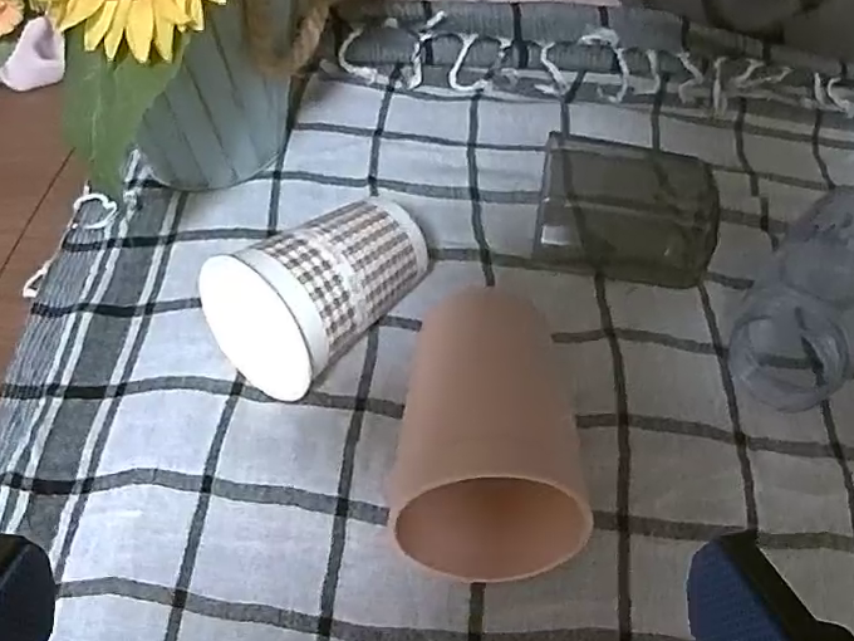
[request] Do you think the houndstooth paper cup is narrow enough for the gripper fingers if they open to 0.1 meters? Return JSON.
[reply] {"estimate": true}
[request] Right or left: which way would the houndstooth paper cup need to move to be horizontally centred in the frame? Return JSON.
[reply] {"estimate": "right"}
